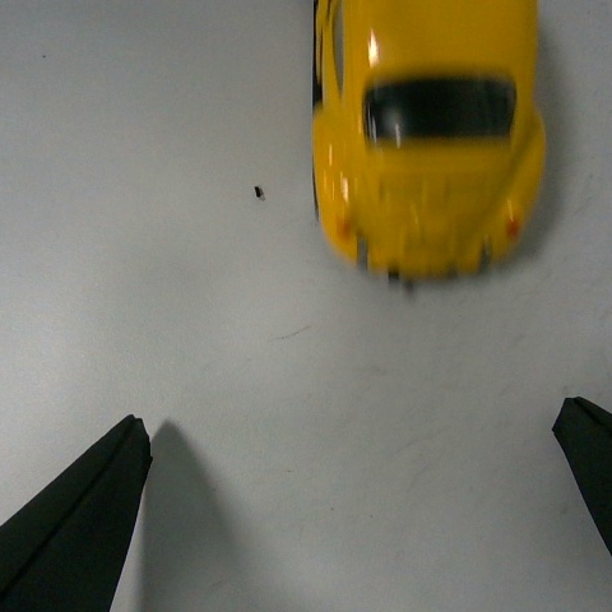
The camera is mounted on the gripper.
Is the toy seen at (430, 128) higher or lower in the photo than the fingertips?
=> Higher.
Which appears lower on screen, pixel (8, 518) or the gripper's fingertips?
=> Pixel (8, 518).
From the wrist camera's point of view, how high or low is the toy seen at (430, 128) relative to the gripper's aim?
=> Up: 54mm.
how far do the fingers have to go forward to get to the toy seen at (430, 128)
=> Approx. 15mm.
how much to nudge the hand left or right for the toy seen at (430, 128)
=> Right: 16mm.
